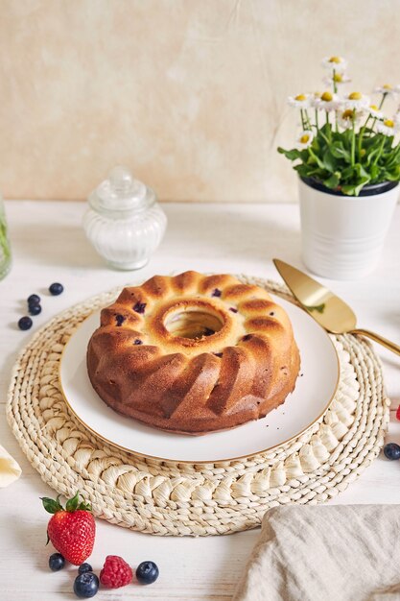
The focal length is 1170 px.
I'm curious how wide the strawberry located at <71, 528> is.
(1) 0.08 m
(2) 0.04 m
Answer:
2
Would you mind estimating how wide the glass vessel located at <124, 221> is?
(1) 0.10 m
(2) 0.04 m
Answer:
1
Judging by the image, how wide do you think the glass jar lid located at <121, 192> is?
(1) 0.05 m
(2) 0.07 m
(3) 0.03 m
(4) 0.02 m
Answer:
2
Does the ring-shaped cake located at <193, 353> measure wider than 0.5 m across?
(1) No
(2) Yes
Answer:
1
For real, which is bigger: the round white plate located at <213, 443> or the woven straw placemat located at <194, 483>?
(1) the woven straw placemat
(2) the round white plate
Answer:
1
